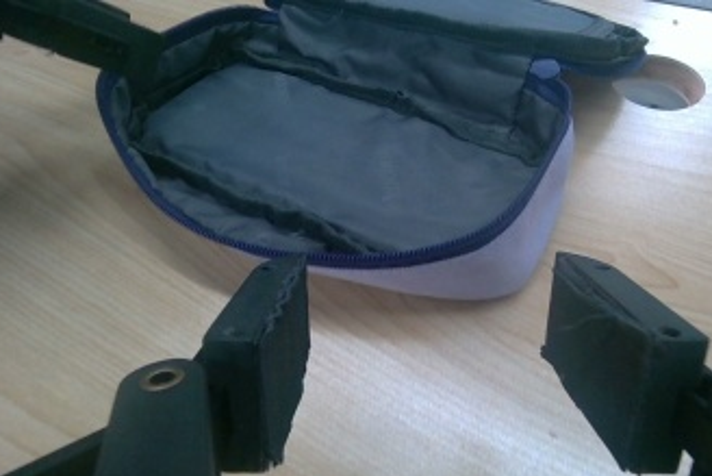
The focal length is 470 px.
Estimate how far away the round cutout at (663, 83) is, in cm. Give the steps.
Physical size ≈ 4.9 cm
Edges: (613, 83), (704, 83)
Size in the image = 704 - 613 = 91 px
Distance from the camera = focal length × physical size / size in the image = 470 × 4.9 / 91 = 25.3 cm
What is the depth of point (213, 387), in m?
0.071
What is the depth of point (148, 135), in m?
0.234
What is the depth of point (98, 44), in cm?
19.3
